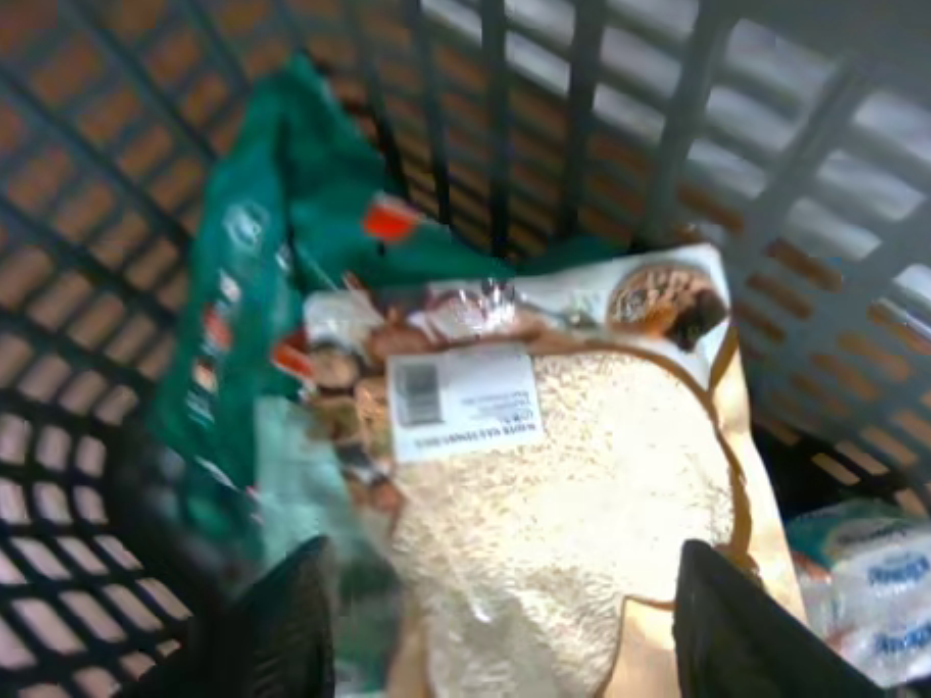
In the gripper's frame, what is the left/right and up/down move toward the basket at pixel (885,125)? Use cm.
Move 8.9cm right and 5.0cm up.

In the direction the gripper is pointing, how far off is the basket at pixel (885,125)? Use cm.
9.2cm or so.

